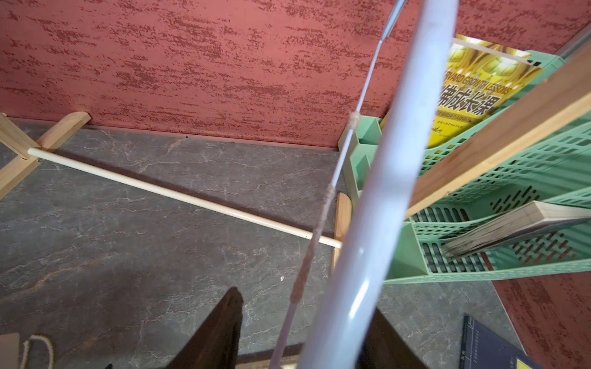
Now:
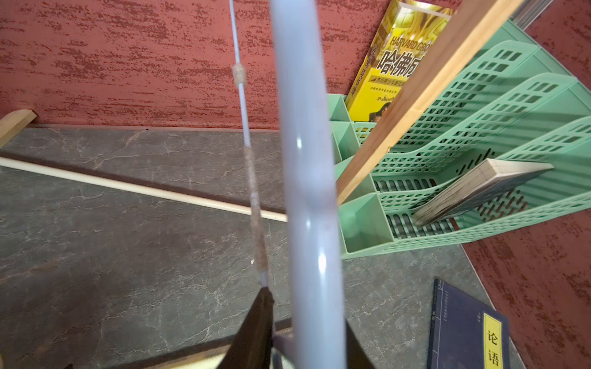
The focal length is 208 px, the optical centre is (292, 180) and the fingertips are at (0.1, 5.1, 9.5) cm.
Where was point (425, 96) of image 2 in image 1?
[501, 154]
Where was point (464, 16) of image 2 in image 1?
[560, 87]
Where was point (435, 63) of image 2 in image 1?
[518, 125]
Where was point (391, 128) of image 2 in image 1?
[456, 175]
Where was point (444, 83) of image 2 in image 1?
[524, 144]
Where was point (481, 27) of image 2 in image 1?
[579, 103]
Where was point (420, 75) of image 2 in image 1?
[497, 131]
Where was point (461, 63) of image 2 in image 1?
[550, 130]
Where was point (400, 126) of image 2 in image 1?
[467, 176]
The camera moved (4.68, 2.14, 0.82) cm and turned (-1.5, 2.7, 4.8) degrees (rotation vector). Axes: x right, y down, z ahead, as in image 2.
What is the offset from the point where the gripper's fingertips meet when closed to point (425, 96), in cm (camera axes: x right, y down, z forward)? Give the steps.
Match in image 1: (501, 154)
Lens distortion: small
With the camera's turn undone = (501, 154) rotated by (1.5, -2.7, -4.8) degrees = (480, 133)
Parallax in x = 480 − 425 = 55 px
Pixels from centre = 480 − 292 = 188 px
Depth = (focal length × move right − pixels from centre × move ahead) / parallax = (208 × 4.68 − 188 × 0.82) / 55 = (973.44 − 154.16) / 55 = 819.28 / 55 = 14.9 cm
Right of the camera ≈ 9.6 cm
Down from the camera ≈ -5.7 cm
From the fingertips = (right, down, depth) − fingertips = (9.6, -5.7, 14.9) − (0.1, 5.1, 9.5) = (9.5, -10.8, 5.4) cm
Is that point where the fingertips would close? no
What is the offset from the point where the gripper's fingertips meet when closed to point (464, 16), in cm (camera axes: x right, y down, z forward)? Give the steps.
Match in image 1: (560, 87)
Lens distortion: small
With the camera's turn undone = (560, 87) rotated by (1.5, -2.7, -4.8) degrees = (530, 65)
Parallax in x = 530 − 464 = 66 px
Pixels from centre = 530 − 292 = 238 px
Depth = (focal length × move right − pixels from centre × move ahead) / parallax = (208 × 4.68 − 238 × 0.82) / 66 = (973.44 − 195.16) / 66 = 778.28 / 66 = 11.8 cm
Right of the camera ≈ 9.9 cm
Down from the camera ≈ -8.8 cm
From the fingertips = (right, down, depth) − fingertips = (9.9, -8.8, 11.8) − (0.1, 5.1, 9.5) = (9.8, -13.9, 2.3) cm
Is that point where the fingertips would close? no
